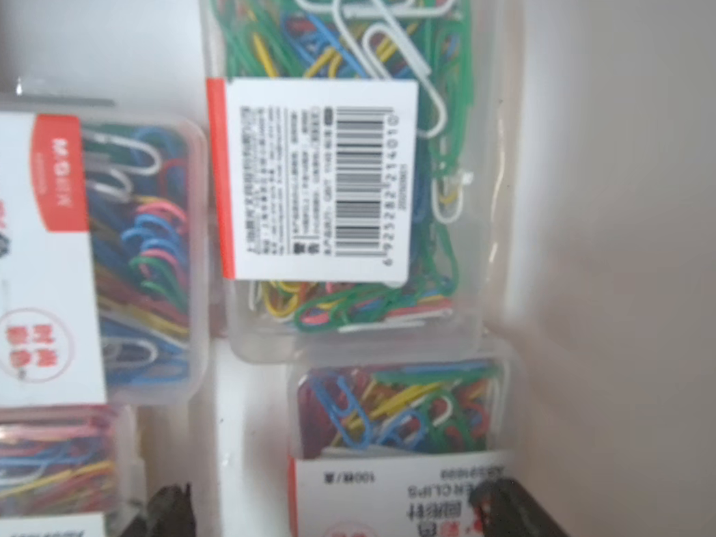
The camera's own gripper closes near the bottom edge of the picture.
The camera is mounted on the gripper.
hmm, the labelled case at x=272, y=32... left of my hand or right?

left

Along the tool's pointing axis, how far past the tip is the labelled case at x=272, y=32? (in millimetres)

23

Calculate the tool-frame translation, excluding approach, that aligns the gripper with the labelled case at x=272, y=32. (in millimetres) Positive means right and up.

[-11, 85]

